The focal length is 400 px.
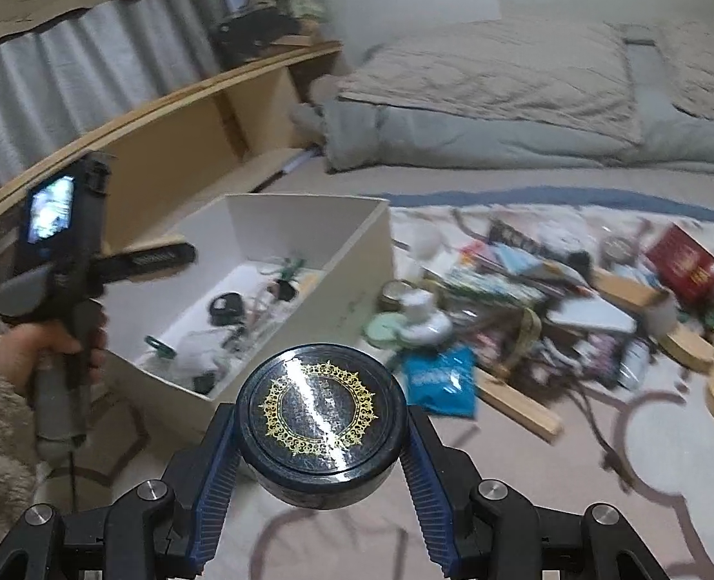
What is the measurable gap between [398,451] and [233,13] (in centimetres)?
144.2

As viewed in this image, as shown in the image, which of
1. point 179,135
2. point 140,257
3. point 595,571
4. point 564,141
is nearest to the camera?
point 595,571

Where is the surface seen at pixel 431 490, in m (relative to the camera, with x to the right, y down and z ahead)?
(0.018, 0.046, 0.082)

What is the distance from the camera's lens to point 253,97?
3.554 feet

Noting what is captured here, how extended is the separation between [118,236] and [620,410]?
1033 mm

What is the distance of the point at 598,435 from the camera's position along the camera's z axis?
250mm

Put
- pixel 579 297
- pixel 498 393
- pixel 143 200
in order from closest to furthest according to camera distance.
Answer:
pixel 498 393 → pixel 579 297 → pixel 143 200

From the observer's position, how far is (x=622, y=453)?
22.8 centimetres

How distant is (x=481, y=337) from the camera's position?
0.34 meters

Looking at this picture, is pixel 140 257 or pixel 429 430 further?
pixel 140 257

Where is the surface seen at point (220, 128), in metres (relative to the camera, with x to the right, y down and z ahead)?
(-0.415, -0.512, 1.124)

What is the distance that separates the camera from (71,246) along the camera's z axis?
8.49 inches

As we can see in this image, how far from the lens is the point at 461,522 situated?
0.221 feet

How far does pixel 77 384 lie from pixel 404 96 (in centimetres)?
83.4

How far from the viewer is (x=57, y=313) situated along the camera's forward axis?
0.680ft

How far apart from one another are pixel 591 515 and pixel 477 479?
0.093 ft

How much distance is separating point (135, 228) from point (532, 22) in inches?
46.93

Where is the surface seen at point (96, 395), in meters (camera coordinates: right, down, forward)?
(-0.320, 0.128, 0.402)

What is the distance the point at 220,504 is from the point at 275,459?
19 mm

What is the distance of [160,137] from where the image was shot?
93.6 cm

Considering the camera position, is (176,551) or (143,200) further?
(143,200)

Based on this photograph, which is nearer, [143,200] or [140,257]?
[140,257]

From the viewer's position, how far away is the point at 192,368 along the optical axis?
0.42m
